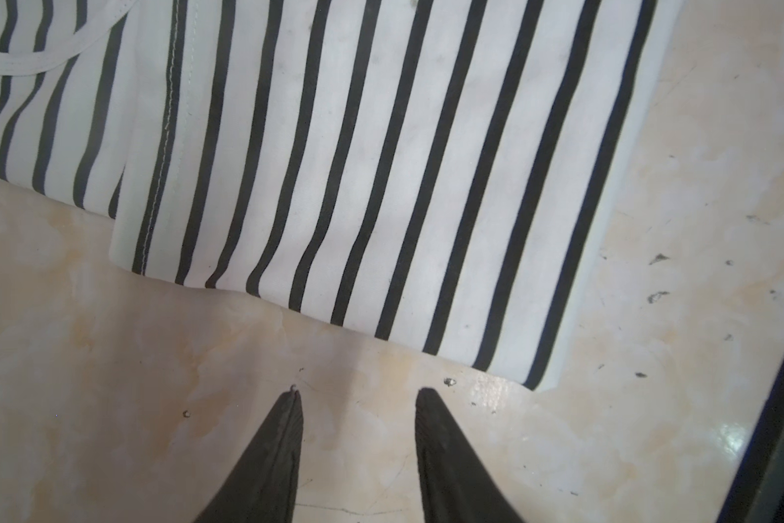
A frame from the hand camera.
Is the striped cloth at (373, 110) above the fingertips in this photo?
yes

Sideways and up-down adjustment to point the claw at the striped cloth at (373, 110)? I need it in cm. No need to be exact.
right by 1 centimeter; up by 7 centimeters

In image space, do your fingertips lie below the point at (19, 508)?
no

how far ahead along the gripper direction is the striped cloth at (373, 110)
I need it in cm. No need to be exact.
9 centimeters

